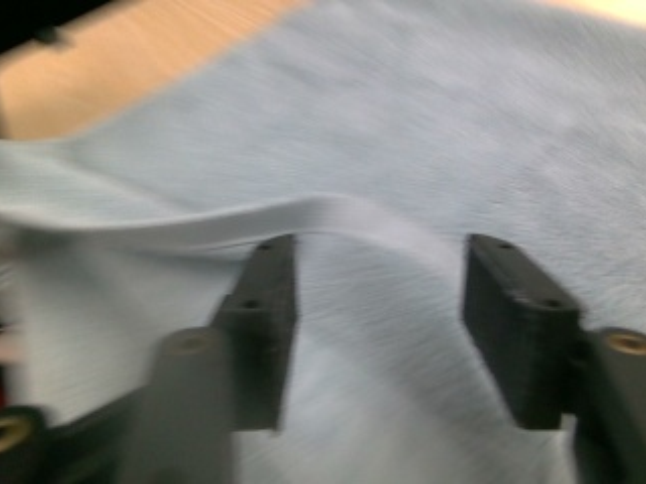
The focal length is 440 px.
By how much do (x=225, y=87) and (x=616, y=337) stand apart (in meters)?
0.315

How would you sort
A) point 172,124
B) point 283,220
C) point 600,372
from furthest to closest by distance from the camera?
point 172,124
point 283,220
point 600,372

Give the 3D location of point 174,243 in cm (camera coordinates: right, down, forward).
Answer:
(-7.1, 0.0, 21.5)

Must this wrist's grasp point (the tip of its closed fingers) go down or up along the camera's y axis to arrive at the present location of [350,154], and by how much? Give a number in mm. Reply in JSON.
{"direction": "up", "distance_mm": 56}

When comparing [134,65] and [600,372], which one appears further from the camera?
[134,65]

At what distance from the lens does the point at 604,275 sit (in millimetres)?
162

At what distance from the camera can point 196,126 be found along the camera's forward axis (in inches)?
11.99

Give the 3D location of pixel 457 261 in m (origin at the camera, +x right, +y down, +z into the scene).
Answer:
(0.057, 0.008, 0.182)

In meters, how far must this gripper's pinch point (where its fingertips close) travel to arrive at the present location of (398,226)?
0.093

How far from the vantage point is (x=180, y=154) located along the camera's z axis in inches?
11.29

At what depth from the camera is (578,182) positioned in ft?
0.634

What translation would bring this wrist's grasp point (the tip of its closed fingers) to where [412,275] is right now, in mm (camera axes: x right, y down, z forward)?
(24, 7, 70)

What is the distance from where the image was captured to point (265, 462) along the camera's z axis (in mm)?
157

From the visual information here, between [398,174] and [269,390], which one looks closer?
[269,390]

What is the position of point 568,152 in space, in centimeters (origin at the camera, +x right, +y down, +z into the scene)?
(11.9, -4.4, 20.7)

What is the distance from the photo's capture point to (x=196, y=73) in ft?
1.148

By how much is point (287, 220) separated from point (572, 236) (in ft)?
0.403

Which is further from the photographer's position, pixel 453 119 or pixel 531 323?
pixel 453 119

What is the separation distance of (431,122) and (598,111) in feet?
0.282

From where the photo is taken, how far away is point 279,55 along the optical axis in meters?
0.337

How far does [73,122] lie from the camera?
0.352 meters

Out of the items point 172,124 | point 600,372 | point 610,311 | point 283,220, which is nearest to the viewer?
point 600,372

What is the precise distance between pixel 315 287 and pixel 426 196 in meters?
0.070

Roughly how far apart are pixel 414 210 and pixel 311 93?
5.24 inches

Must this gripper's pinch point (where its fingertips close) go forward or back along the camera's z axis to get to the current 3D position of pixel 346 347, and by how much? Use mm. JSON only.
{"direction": "forward", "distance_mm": 61}

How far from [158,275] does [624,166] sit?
0.221 metres

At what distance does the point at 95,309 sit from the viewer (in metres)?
0.204
